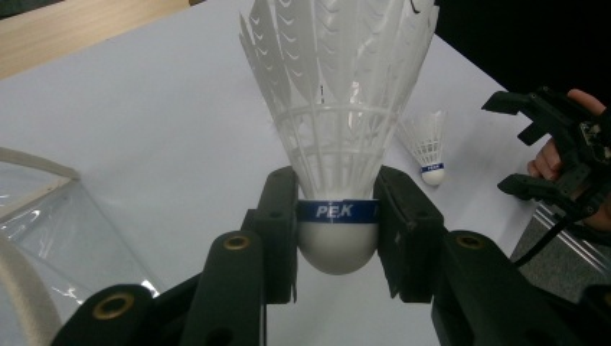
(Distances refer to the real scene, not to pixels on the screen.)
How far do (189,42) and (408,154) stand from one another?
30.3 centimetres

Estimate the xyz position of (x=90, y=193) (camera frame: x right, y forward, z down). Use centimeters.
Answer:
(-19.8, 28.5, 1.9)

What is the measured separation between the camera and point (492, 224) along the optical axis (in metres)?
0.368

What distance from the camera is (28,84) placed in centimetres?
31.4

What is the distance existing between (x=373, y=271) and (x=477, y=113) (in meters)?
0.284

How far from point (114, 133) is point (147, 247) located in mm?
124

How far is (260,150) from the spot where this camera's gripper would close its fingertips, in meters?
0.239

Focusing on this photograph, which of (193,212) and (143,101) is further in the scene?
(143,101)

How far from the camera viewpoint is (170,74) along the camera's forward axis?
358 mm

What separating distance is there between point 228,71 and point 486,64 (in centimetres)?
48.6

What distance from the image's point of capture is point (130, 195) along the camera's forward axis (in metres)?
0.293

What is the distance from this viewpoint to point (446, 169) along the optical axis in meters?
0.387

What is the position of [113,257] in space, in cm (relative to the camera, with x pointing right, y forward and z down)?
(-16.6, 26.7, 7.2)

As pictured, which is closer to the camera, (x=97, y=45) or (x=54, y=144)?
(x=54, y=144)

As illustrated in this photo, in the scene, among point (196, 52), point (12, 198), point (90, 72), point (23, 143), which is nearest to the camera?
point (12, 198)

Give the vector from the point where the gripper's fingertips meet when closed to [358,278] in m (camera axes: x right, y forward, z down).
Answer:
(0.042, 0.193, 0.096)

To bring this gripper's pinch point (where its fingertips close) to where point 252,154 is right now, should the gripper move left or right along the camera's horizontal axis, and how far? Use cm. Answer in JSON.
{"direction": "left", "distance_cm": 6.7}

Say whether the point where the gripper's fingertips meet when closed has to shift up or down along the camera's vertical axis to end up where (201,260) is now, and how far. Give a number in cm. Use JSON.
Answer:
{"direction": "down", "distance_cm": 7.1}

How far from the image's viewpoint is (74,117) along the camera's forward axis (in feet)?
1.022

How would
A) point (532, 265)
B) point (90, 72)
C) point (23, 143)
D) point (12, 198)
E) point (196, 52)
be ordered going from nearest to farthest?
1. point (12, 198)
2. point (23, 143)
3. point (90, 72)
4. point (196, 52)
5. point (532, 265)

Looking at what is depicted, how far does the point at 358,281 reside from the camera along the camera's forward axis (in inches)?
12.01

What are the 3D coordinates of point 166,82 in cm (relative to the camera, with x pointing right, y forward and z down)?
(-15.7, 35.2, -10.2)

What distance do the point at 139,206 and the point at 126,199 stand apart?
14 millimetres

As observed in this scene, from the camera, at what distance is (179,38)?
0.382 m

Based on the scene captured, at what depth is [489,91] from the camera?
46.4 centimetres

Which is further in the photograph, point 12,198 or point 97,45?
point 97,45

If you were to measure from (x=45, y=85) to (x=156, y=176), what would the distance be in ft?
0.502
